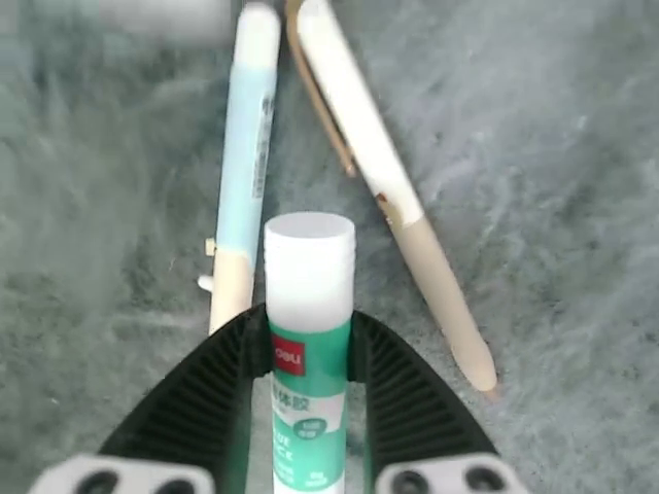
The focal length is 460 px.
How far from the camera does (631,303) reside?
15.4 cm

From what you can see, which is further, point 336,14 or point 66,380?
point 66,380

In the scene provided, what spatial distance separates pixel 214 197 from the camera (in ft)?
0.462

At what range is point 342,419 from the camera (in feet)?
0.418

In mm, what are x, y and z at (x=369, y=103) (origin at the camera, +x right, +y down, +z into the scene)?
(8, -40, 128)

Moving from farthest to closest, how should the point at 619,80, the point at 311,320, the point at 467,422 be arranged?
the point at 619,80 > the point at 311,320 > the point at 467,422

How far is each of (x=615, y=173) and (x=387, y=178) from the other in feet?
0.232

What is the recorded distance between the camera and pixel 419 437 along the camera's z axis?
86 mm

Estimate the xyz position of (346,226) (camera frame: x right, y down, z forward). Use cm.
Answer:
(0.2, -0.5, 11.4)

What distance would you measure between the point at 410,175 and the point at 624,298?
3.27 inches

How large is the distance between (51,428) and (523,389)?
0.166 meters

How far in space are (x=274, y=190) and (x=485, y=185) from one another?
64 mm

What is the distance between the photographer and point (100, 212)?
14.1 centimetres

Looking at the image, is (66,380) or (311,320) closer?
(311,320)

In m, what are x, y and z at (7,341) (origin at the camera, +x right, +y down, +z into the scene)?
(-0.111, 0.031, 0.155)

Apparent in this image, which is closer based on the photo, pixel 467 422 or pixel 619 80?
pixel 467 422

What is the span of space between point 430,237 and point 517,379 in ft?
0.208

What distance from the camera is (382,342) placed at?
0.375ft

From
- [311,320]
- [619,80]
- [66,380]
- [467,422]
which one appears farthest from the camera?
[66,380]

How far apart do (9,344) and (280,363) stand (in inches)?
3.99

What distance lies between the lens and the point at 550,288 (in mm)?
151

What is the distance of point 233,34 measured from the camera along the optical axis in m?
0.127

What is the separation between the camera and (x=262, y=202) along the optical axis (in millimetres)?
137
